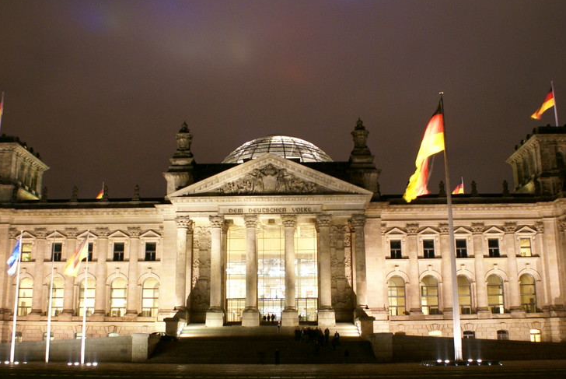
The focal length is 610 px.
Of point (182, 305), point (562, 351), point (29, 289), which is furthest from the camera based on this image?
point (29, 289)

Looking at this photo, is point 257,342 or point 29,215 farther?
point 29,215

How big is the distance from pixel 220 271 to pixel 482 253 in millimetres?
29129

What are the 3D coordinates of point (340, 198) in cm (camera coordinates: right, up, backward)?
(553, -84, -5877)

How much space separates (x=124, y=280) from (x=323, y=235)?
960 inches

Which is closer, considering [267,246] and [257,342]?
[257,342]

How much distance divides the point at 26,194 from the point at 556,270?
61.7 metres

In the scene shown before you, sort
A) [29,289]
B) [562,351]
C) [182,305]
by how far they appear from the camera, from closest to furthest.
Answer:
[562,351] < [182,305] < [29,289]

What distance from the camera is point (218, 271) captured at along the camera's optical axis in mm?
57542

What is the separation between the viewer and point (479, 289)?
215 ft

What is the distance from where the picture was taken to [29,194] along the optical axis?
7471 cm

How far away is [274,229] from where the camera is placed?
214 ft

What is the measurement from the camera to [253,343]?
46684 millimetres

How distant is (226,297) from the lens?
62.5 meters

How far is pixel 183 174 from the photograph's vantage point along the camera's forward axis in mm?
64195

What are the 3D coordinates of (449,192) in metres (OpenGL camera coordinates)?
(10.21, -0.20, -37.32)

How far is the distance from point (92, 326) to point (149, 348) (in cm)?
2493

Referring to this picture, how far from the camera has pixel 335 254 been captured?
61.5 meters

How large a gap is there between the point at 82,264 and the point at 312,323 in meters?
29.2

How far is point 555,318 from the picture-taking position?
6368 centimetres

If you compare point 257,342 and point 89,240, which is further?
point 89,240

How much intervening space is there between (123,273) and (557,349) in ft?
146

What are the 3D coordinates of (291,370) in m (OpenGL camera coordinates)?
(0.46, -10.05, -33.42)
